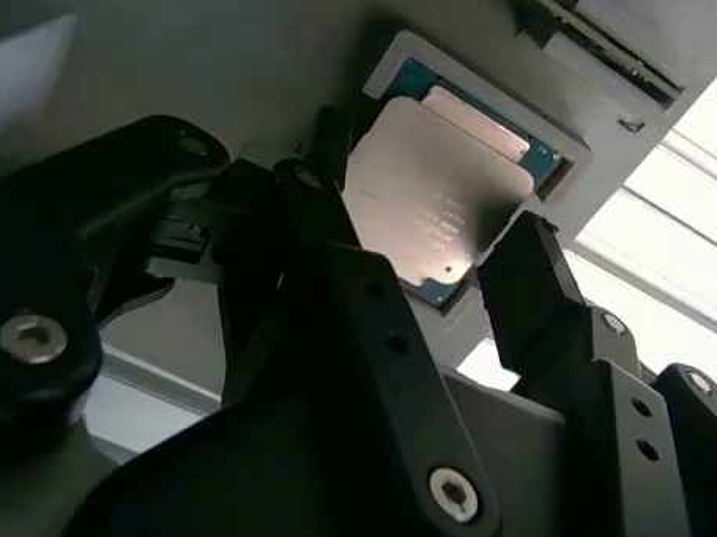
### What's the z-distance of the point at (152,259) from the camera? Roughly is fine.
10 cm

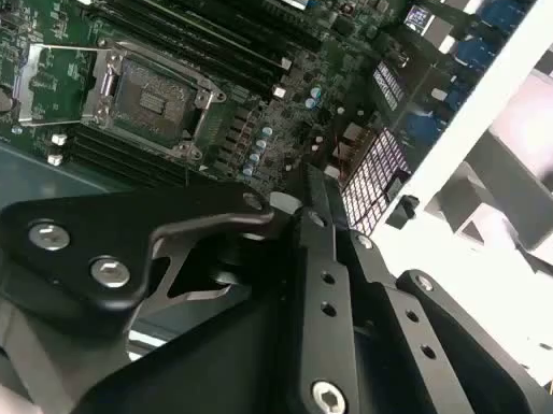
### What's the z-distance of the point at (397,315) from the camera? Roughly is fine.
9 cm

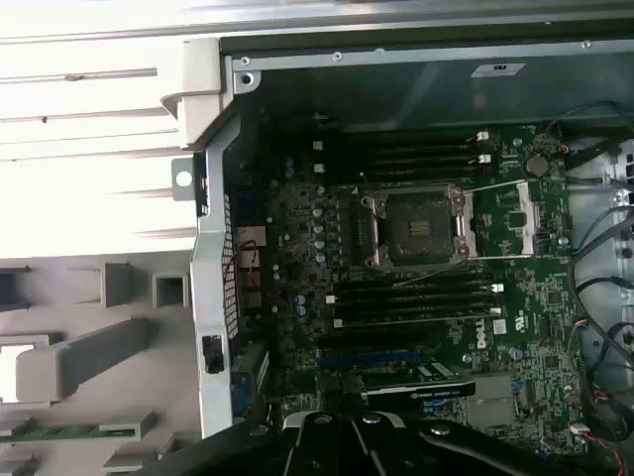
### What's the z-distance of the point at (209,35) from the camera? Roughly is fine.
38 cm

